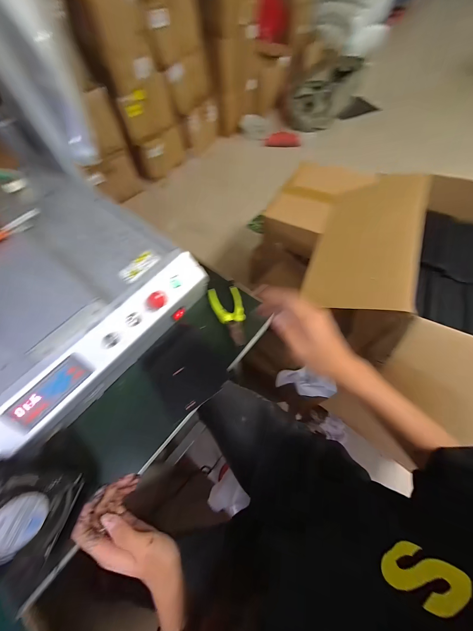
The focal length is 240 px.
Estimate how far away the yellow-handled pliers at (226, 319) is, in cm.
49.8
